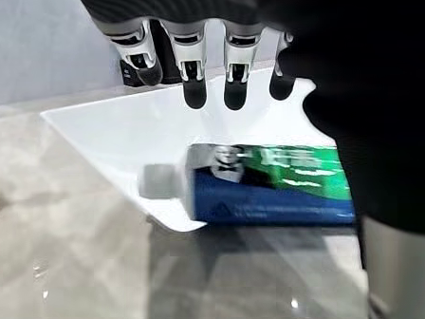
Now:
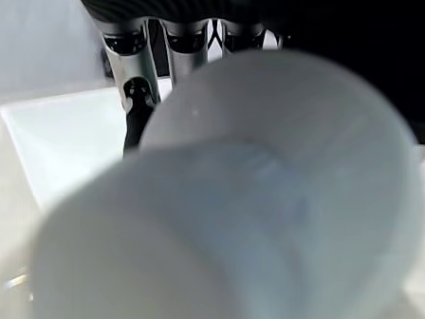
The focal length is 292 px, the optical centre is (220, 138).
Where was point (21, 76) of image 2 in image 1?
[69, 80]
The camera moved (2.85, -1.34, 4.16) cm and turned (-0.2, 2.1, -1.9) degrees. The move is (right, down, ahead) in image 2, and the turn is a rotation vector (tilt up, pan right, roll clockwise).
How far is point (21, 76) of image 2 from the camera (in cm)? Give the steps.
Same point in image 1: (69, 80)
Lens distortion: small
Without the rotation = (69, 80) rotated by (0.2, -2.1, 1.9) degrees = (57, 73)
Shift in x = 57 - 21 = 36 px
Pixels from centre = 57 - 220 = -163 px
Depth = (focal length · move right - pixels from centre · move ahead) / shift = (292 · 2.85 - (-163) · 4.16) / 36 = (832.2 - (-678.08)) / 36 = 1510.28 / 36 = 42.0 cm
